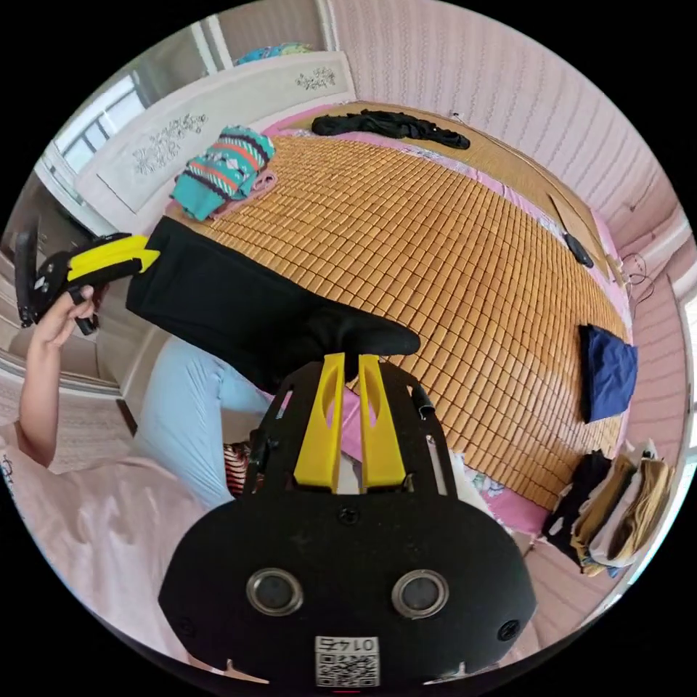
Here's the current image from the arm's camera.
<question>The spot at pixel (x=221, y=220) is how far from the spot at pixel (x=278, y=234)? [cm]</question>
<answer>23.6 centimeters.</answer>
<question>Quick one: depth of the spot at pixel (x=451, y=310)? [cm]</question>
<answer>35.6 centimeters.</answer>
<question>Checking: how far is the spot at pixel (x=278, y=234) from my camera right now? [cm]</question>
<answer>41.1 centimeters.</answer>
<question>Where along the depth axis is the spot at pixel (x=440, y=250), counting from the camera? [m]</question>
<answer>0.390 meters.</answer>
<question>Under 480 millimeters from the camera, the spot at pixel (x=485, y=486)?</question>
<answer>Yes.</answer>
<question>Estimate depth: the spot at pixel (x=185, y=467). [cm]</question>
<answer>24.4 centimeters.</answer>
